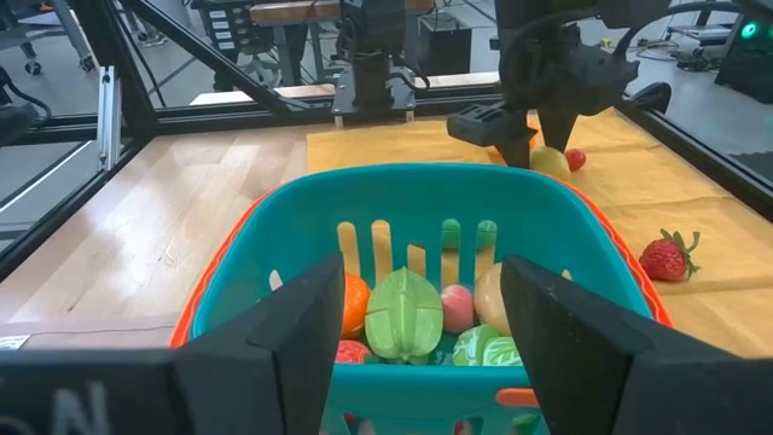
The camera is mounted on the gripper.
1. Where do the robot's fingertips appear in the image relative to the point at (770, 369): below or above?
above
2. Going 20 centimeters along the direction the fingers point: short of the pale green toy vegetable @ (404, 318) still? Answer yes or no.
no
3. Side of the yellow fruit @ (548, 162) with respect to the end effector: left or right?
right
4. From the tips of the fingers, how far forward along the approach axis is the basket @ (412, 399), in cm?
around 2.6 centimeters
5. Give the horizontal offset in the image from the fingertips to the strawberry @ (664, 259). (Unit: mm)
210 millimeters to the right
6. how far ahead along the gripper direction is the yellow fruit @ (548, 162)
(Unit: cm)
around 29.9 centimeters
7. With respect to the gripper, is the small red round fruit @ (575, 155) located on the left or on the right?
right
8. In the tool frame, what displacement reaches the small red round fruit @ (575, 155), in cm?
20.5 centimeters to the right; 3.5 centimeters down; 34.8 centimeters forward
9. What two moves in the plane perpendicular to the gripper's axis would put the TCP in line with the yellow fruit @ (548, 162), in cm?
15.5 centimeters to the right; 3.3 centimeters down
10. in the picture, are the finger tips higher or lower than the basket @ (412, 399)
higher
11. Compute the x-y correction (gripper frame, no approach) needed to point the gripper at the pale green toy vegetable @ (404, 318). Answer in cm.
0.1 centimeters to the right; 8.9 centimeters down
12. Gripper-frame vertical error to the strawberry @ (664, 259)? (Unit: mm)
84 millimeters down
